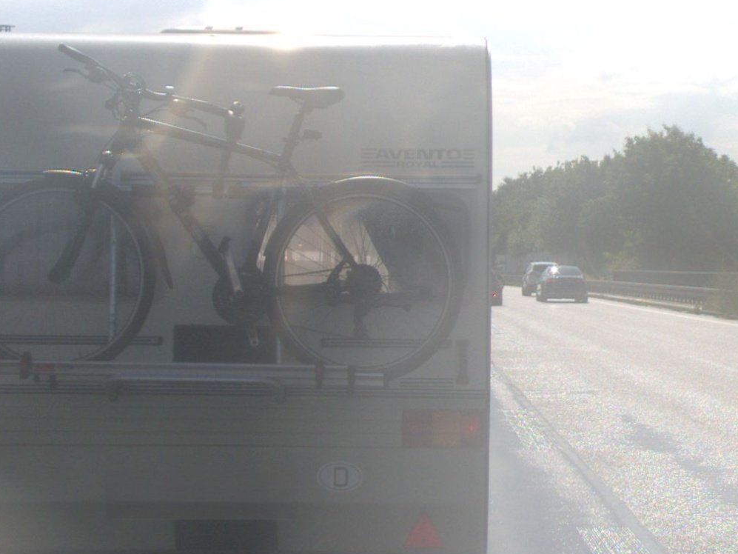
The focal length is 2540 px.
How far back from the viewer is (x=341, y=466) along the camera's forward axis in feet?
30.0

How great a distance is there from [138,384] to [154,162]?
2.61 feet

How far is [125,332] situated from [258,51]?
1.23 metres

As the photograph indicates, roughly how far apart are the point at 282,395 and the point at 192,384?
0.31 m

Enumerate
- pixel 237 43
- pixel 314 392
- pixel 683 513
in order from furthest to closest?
pixel 683 513, pixel 237 43, pixel 314 392

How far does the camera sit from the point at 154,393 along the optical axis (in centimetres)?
874

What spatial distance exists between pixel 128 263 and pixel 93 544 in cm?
103

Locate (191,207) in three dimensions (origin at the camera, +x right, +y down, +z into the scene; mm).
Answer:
(-624, -245, 8938)

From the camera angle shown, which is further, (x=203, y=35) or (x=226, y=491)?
(x=203, y=35)

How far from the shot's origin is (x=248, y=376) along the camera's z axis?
890 cm

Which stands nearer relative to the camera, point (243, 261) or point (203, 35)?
point (243, 261)

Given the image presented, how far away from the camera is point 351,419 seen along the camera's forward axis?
912 centimetres

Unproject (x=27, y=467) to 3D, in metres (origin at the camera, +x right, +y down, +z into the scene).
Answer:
(-1.23, 0.68, 9.19)

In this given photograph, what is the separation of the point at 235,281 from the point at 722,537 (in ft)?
18.7

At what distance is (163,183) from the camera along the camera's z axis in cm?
886

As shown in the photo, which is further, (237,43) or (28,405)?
(237,43)

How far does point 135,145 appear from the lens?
9.06 m

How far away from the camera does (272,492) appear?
30.4ft

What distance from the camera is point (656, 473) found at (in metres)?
18.4

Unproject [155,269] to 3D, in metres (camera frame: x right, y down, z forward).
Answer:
(-0.75, -0.02, 8.96)

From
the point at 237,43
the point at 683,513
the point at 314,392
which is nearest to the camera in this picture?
the point at 314,392

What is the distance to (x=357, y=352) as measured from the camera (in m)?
9.06

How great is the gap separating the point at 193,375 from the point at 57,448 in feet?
2.21
